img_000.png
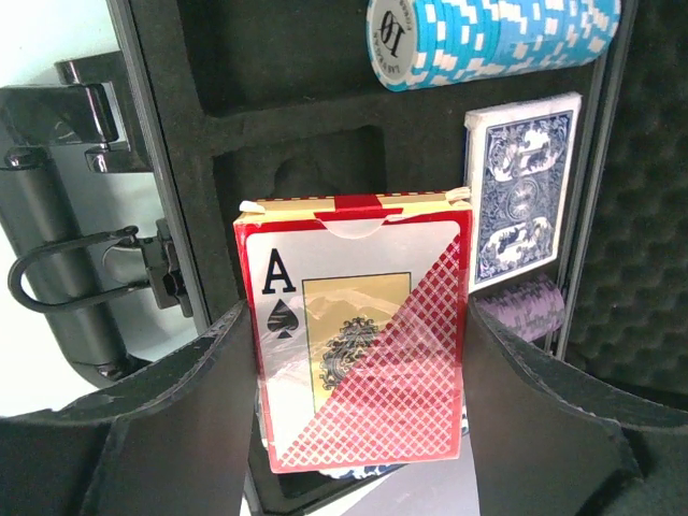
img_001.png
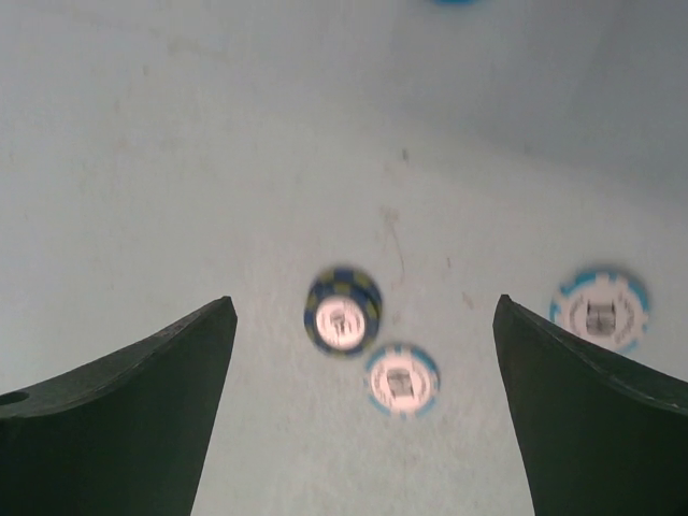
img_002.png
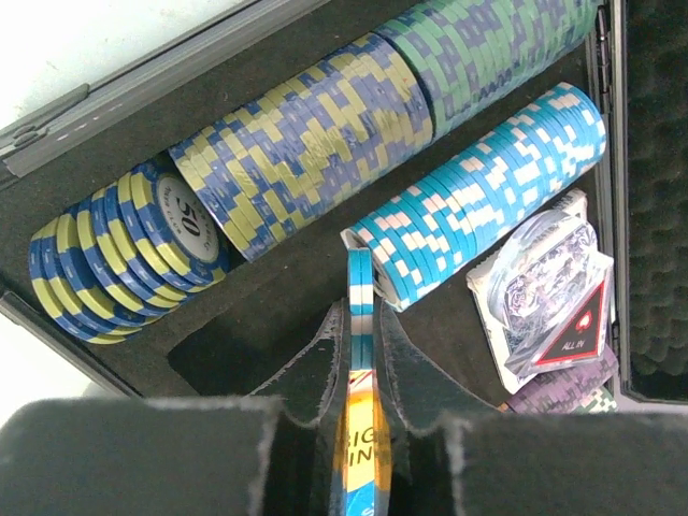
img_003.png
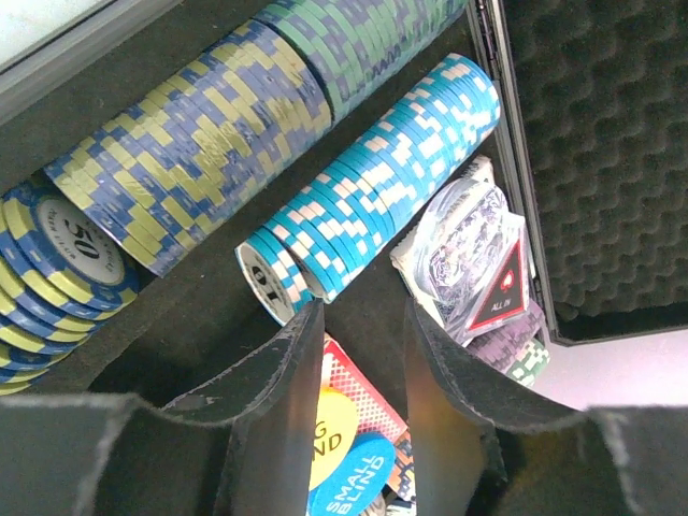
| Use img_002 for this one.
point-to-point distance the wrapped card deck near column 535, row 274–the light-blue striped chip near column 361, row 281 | 9 cm |
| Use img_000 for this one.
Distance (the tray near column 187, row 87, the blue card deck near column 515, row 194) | 15 cm |
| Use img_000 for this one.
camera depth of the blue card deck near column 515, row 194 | 22 cm |
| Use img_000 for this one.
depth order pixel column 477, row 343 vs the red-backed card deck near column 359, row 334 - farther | the red-backed card deck near column 359, row 334 |
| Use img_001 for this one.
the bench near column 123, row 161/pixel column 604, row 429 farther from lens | the bench near column 123, row 161 |
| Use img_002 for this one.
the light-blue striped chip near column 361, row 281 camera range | 14 cm |
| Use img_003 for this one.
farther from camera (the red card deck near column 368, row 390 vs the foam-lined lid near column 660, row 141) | the foam-lined lid |
